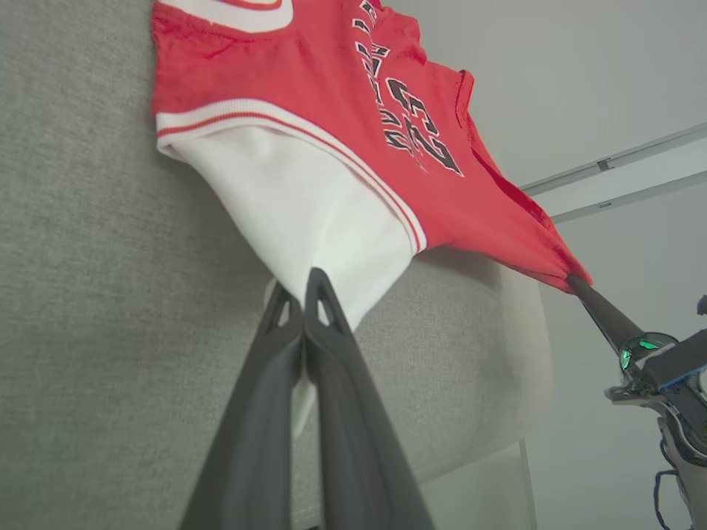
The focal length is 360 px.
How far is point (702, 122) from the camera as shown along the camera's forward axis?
41.48 inches

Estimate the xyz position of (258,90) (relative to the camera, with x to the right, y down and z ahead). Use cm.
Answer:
(-4.3, -8.1, 16.0)

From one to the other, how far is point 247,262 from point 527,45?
0.887m

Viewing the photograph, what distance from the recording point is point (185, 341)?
0.141 m

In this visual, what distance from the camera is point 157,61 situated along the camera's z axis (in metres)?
0.148

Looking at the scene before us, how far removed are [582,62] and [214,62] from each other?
96.9cm

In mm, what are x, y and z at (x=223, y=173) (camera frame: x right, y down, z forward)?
(-47, -34, 127)

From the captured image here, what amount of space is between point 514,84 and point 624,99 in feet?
1.017

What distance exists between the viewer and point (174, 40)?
152 mm

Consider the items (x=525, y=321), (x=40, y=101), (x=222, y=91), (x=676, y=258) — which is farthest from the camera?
(x=676, y=258)

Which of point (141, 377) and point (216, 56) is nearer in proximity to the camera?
point (141, 377)

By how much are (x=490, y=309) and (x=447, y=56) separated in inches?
25.71

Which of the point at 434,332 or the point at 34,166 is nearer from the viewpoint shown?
the point at 34,166

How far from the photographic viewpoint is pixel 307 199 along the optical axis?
0.450 feet

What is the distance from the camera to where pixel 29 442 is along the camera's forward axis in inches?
3.88

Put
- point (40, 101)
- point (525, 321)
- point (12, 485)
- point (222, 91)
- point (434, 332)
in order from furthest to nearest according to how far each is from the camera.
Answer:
point (525, 321) → point (434, 332) → point (222, 91) → point (40, 101) → point (12, 485)

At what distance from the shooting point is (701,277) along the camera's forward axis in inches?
44.88

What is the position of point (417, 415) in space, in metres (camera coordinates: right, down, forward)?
(0.043, 0.104, 0.257)

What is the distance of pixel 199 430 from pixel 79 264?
0.078m

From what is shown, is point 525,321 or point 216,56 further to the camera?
point 525,321

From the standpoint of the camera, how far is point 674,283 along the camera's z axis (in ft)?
3.864

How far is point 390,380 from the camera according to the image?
0.789 feet

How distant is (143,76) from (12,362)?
0.124 meters
